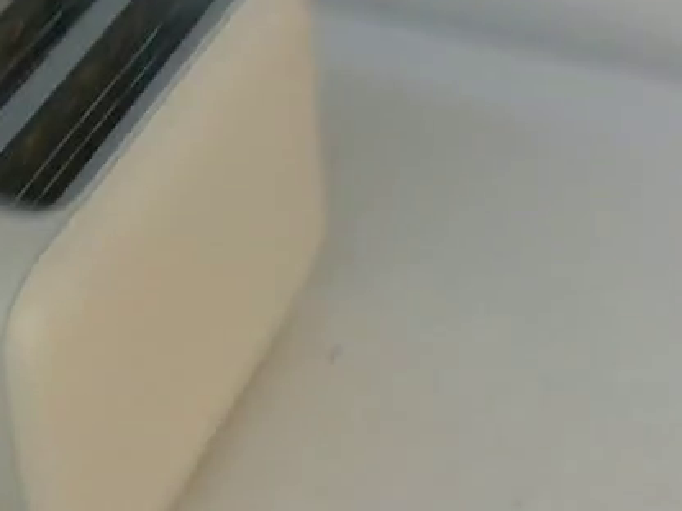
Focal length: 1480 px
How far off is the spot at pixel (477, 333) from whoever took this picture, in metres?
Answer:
0.693
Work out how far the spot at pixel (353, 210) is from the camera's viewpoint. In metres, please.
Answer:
0.770
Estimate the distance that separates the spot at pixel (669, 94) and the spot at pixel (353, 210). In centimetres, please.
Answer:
19.5
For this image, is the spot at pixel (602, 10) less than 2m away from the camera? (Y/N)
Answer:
Y.
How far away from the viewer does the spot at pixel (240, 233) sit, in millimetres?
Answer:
590
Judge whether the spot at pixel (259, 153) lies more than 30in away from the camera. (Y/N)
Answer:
N.
